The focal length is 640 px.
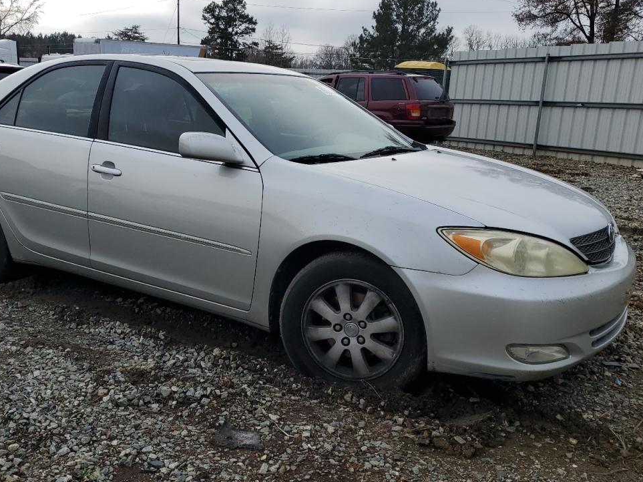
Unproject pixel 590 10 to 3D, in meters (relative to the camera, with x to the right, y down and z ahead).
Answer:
(12.50, -10.74, 30.68)

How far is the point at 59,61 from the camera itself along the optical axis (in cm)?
430

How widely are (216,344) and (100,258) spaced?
902 mm

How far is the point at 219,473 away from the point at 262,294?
101cm

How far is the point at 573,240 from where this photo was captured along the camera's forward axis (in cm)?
309

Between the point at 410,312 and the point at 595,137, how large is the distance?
1303 cm

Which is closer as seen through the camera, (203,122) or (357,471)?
(357,471)

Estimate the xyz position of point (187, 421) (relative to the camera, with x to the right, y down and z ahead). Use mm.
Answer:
(-627, 843, 2962)

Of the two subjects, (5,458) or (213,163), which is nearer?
(5,458)

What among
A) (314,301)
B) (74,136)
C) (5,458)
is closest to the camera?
(5,458)

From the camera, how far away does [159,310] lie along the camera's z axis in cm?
432

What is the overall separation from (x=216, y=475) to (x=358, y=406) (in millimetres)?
814

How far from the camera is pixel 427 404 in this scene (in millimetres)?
3117

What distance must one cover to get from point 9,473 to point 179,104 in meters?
2.15

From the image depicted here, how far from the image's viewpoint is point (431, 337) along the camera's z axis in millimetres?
2901

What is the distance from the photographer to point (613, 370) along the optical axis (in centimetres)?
372

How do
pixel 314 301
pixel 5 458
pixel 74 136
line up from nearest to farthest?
pixel 5 458, pixel 314 301, pixel 74 136

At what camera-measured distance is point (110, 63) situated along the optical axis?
13.3 ft

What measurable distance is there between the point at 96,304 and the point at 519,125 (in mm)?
13607

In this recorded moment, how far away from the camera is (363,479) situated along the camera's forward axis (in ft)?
8.48

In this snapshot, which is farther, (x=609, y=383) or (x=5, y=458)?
(x=609, y=383)

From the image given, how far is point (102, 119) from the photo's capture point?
12.9 feet

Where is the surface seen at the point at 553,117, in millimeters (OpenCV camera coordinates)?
(5371, -2862, 15247)
